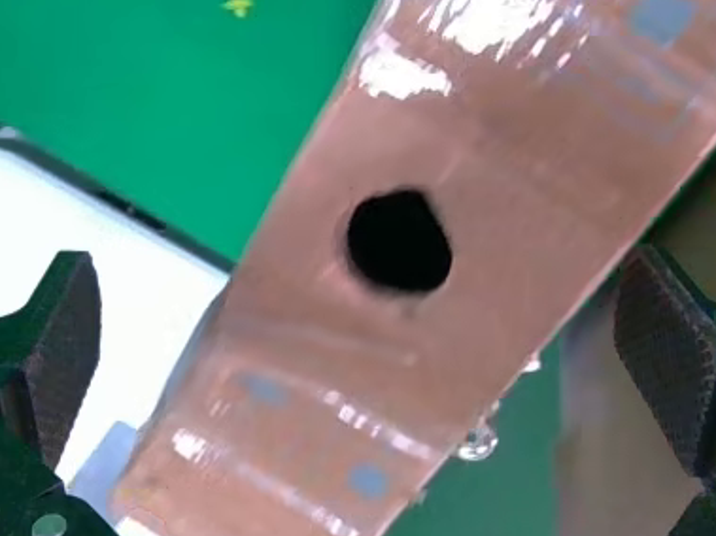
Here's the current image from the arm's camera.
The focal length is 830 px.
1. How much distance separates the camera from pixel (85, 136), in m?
about 0.406 metres
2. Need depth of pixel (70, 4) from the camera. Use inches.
about 14.6 inches
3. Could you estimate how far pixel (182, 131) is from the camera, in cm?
about 39.3 centimetres
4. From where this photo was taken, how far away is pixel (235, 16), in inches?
about 14.1 inches
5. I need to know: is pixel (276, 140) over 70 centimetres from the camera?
no
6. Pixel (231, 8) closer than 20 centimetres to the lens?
no
